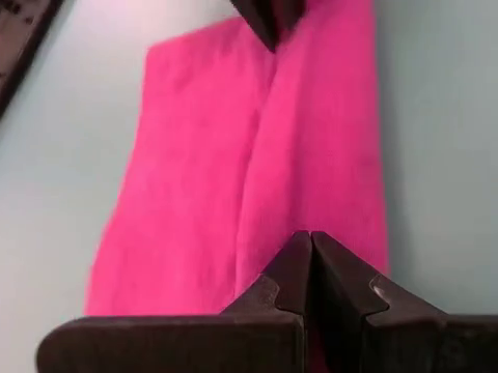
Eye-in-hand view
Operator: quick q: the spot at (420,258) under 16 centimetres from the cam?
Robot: Yes
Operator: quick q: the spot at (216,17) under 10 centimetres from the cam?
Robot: No
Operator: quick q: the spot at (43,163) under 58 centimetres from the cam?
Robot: Yes
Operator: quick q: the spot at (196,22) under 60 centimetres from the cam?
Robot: Yes
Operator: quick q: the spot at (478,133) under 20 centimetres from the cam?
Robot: Yes
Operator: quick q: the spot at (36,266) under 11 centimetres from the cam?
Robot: No
